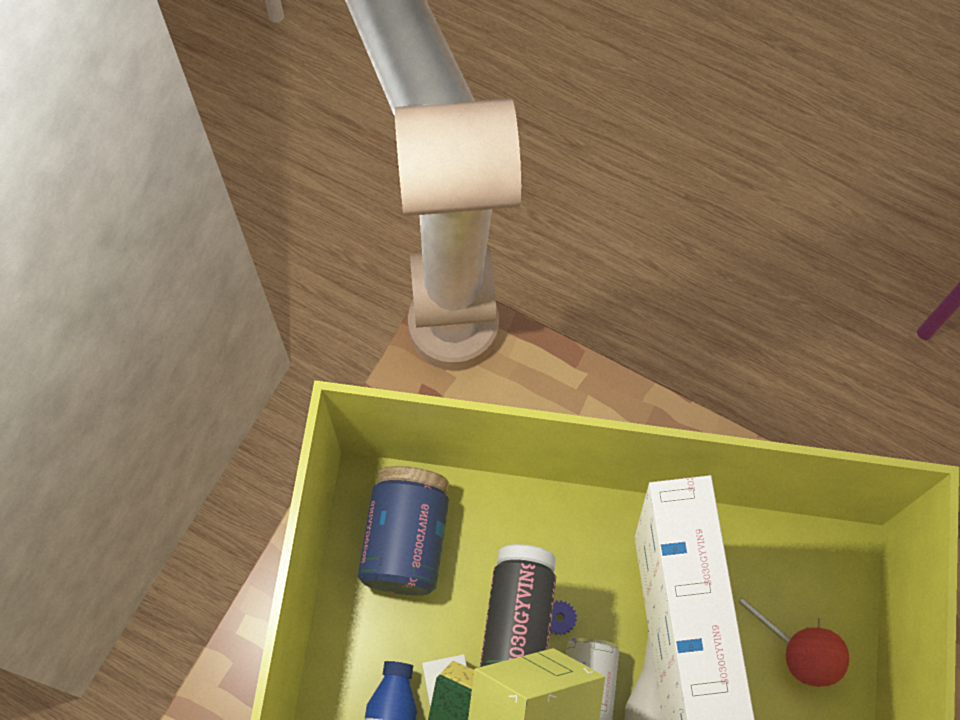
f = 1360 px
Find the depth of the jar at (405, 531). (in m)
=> 1.36 m
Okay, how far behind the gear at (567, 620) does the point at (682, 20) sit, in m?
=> 1.17 m
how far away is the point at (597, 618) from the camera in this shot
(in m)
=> 1.41 m
